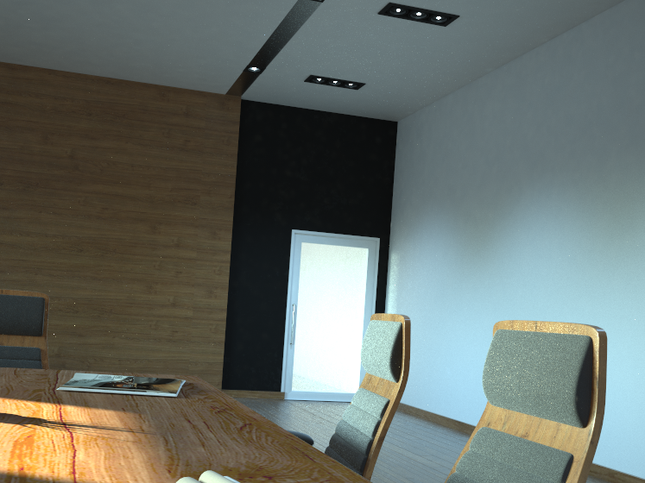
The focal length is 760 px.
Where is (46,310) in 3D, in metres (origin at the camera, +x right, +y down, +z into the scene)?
(-1.30, 0.32, 3.53)

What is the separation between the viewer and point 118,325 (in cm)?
887

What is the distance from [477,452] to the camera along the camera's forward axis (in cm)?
179

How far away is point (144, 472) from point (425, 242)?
314 inches

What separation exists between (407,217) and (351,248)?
2.78 feet

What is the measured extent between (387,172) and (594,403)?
879 cm

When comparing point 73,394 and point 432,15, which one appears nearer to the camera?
point 73,394

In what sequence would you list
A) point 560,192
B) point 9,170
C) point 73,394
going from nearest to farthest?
point 73,394 < point 560,192 < point 9,170

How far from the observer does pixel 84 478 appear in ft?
4.11

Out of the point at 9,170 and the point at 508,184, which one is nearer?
the point at 508,184

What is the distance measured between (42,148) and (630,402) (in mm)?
6671

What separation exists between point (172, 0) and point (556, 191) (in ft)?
12.1

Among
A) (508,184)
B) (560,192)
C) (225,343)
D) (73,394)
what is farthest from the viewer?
(225,343)

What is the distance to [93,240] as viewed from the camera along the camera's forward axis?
8.85 m

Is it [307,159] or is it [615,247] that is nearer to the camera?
[615,247]

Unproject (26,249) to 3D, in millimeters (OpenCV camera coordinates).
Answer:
(-3379, 89, 8602)

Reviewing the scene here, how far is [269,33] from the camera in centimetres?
737

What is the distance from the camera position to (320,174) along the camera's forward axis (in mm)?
9917

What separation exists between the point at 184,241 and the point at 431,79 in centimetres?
339

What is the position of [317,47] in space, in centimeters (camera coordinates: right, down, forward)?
(-6, -189, 770)

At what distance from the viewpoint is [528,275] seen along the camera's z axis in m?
7.06

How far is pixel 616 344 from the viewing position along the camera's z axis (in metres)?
5.86

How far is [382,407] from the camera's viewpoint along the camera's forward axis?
7.52 feet
